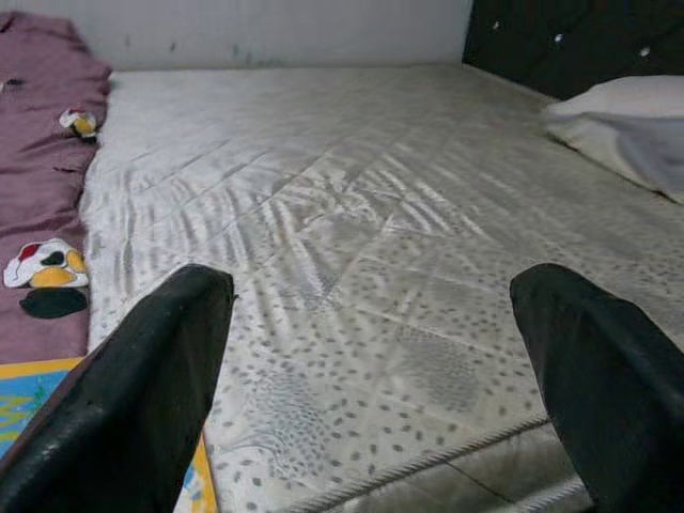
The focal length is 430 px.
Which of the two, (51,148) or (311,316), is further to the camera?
(51,148)

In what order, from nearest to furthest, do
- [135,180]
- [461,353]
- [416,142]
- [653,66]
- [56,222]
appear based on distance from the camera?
[461,353], [56,222], [135,180], [416,142], [653,66]

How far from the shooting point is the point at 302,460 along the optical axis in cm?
33.9

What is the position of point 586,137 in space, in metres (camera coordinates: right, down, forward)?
(0.504, -0.238, 0.899)

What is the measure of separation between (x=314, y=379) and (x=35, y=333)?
261mm

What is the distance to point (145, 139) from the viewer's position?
837 mm

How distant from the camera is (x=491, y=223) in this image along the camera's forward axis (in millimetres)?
654

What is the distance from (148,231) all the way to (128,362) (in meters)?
0.574

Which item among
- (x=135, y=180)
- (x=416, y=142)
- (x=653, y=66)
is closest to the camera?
(x=135, y=180)

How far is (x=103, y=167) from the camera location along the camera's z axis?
0.732m

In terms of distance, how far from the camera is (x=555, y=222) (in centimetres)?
66.9

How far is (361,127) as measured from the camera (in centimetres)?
96.8

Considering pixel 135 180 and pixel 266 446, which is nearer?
pixel 266 446

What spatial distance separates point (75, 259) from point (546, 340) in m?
0.540

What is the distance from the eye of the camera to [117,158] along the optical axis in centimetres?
76.3

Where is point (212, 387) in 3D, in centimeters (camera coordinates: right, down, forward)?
(-2.7, 2.8, 9.1)

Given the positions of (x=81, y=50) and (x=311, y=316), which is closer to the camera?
(x=311, y=316)

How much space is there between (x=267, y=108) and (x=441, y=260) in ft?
2.195

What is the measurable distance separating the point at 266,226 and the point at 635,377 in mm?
571

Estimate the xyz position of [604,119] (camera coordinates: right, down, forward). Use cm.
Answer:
(51.8, -26.4, 85.9)

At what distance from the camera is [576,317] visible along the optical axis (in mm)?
78

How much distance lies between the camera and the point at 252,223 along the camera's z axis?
615 millimetres

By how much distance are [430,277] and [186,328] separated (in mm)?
481
